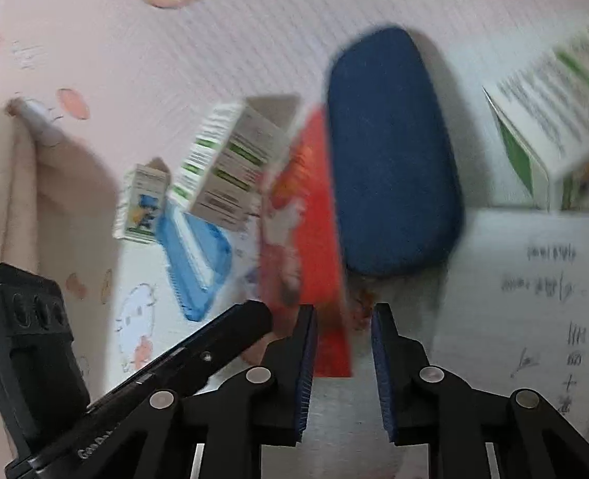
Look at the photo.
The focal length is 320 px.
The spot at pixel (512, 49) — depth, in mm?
Looks like 131 mm.

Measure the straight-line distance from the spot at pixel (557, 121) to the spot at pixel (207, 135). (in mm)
Best guess: 217 mm.

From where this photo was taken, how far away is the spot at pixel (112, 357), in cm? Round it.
It's 39 cm away.

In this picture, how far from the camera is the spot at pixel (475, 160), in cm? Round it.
Looks like 14 cm.

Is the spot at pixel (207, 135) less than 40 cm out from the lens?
yes

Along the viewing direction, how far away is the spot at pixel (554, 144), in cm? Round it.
Estimated at 7 cm.

